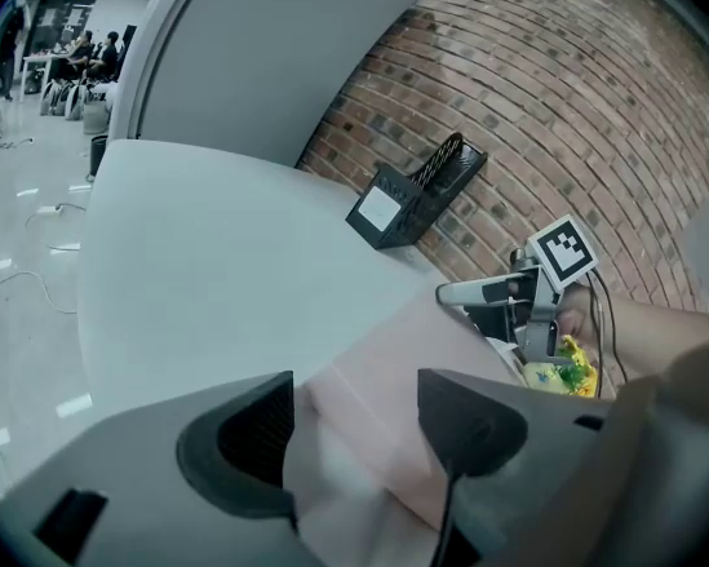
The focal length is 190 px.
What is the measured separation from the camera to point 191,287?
109 mm

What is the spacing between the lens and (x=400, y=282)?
1.028 ft

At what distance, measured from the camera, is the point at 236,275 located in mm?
139

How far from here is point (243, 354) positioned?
104 millimetres

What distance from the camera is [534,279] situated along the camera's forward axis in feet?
0.535

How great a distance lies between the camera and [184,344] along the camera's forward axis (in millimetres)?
86

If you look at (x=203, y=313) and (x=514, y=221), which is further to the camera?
(x=514, y=221)

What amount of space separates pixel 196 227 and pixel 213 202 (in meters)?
0.055

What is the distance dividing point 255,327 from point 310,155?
0.746 metres

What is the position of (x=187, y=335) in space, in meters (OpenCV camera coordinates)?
(-0.095, 0.030, 0.090)

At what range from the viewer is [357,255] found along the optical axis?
28.6 cm

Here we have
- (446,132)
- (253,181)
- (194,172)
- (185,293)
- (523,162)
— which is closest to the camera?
(185,293)

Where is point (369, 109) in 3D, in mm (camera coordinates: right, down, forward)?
(49, -561, 498)

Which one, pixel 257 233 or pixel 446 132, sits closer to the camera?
pixel 257 233

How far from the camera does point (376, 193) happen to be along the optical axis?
1.021ft

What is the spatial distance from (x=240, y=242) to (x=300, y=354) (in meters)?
0.118

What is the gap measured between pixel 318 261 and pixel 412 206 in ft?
0.621
